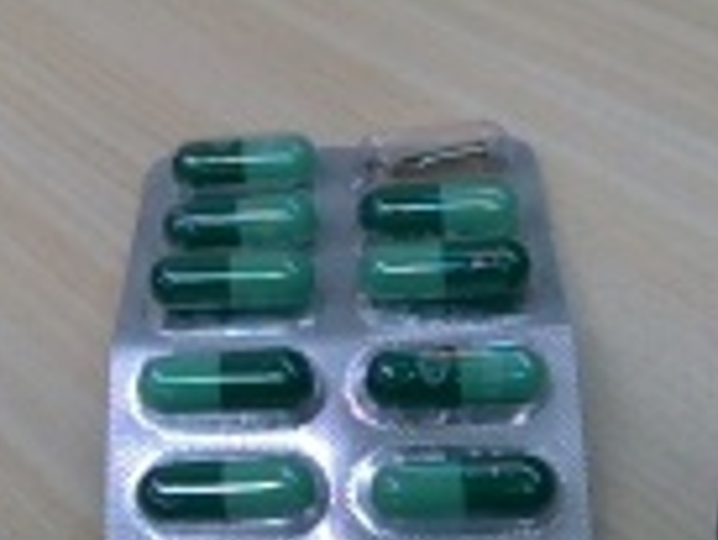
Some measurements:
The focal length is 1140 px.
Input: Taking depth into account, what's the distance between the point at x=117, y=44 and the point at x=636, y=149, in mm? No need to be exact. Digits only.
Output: 83
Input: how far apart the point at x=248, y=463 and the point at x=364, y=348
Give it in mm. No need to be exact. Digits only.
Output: 21
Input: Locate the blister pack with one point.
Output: x=348, y=432
